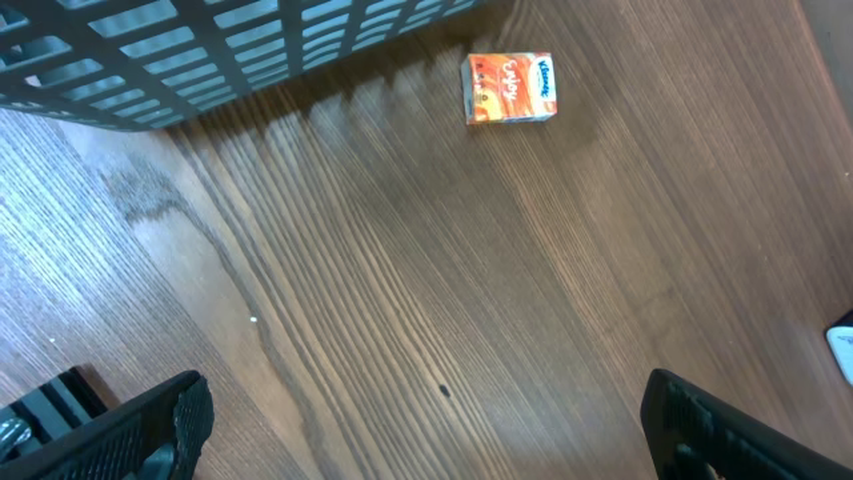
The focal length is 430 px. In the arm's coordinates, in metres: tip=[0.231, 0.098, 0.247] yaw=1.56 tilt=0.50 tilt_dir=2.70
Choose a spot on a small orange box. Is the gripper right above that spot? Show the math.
Small orange box: at (508, 79)
Going straight down, the gripper lands at: (353, 281)
Offset right in the picture ~ 0.119 m
Offset up in the picture ~ 0.162 m
Picture right, in the arm's axes = (cos(yaw), sin(yaw)) = (cos(1.56), sin(1.56)) = (0.011, 1.000)
Picture up, in the arm's axes = (-sin(yaw), cos(yaw)) = (-1.000, 0.011)
Move = offset right * picture right + offset up * picture up = 0.119 * (0.011, 1.000) + 0.162 * (-1.000, 0.011) = (-0.161, 0.121) m
New position = tip + move = (0.231, 0.098) + (-0.161, 0.121) = (0.070, 0.219) m
Distance to move = sqrt((-0.161)**2 + 0.121**2) = 0.201 m
Lined up (within 0.02 m)? 0.201 >= 0.02, so no
